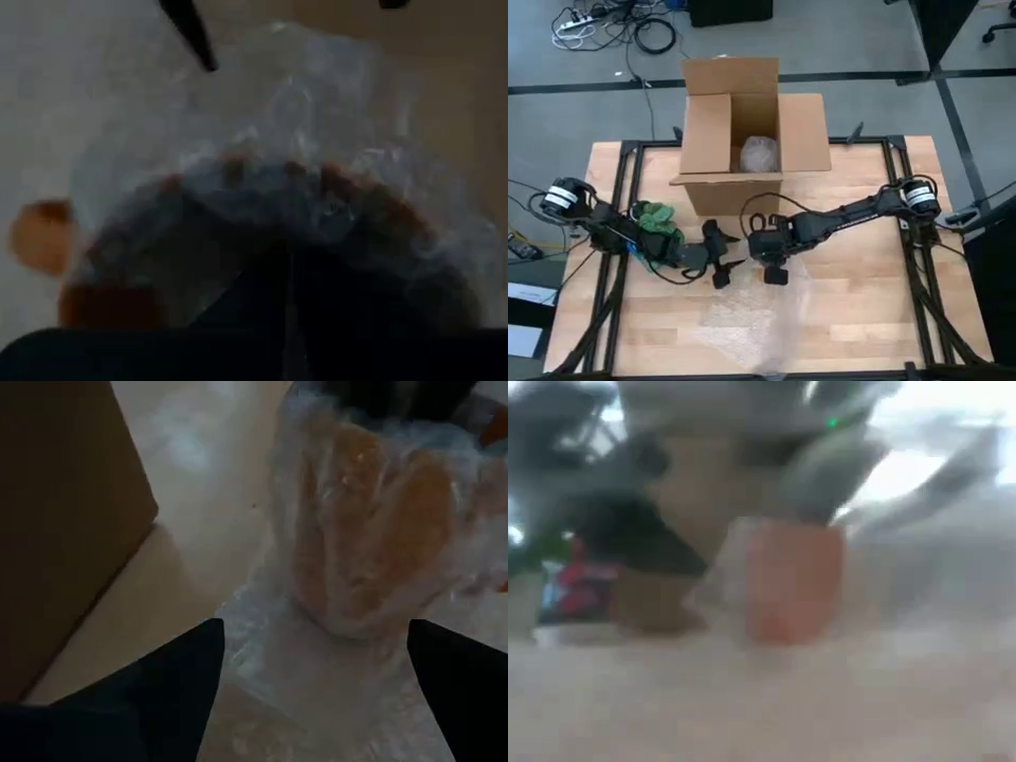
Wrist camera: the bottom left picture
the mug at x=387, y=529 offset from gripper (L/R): right by 23 millimeters
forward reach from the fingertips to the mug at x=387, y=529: 10 millimeters
